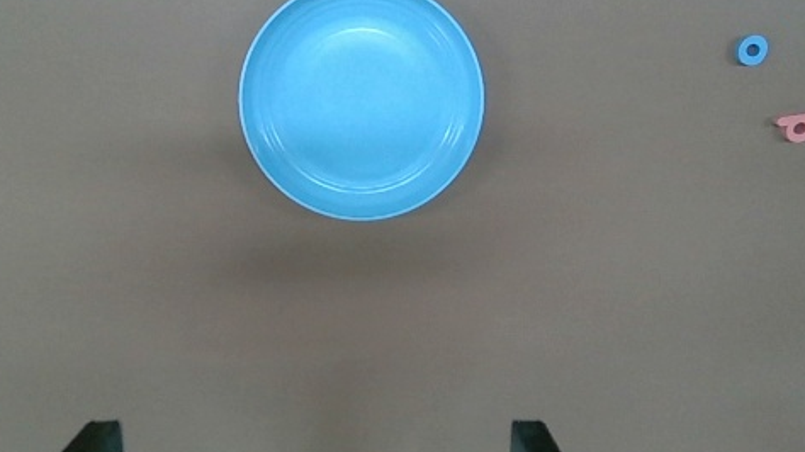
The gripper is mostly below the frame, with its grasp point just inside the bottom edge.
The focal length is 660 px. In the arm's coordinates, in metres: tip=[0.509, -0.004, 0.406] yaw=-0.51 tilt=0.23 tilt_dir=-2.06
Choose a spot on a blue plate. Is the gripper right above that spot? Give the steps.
Blue plate: pixel (360, 94)
Where the gripper would land: (344, 108)
Gap right in the image: about 0.014 m
Gap up in the image: about 0.011 m
Image right, in the arm's axes = (cos(yaw), sin(yaw)) = (cos(-0.51), sin(-0.51)) = (0.873, -0.488)
Image up, in the arm's axes = (-sin(yaw), cos(yaw)) = (0.488, 0.873)
Move = gap right * image right + gap up * image up = 0.014 * (0.873, -0.488) + 0.011 * (0.488, 0.873) = (0.018, 0.003) m
Target = tip + move = (0.509, -0.004) + (0.018, 0.003) = (0.527, -0.001) m
Length of the move = sqrt(0.018^2 + 0.003^2) = 0.018 m
Lined up (within 0.02 m)? 0.018 < 0.02, so yes
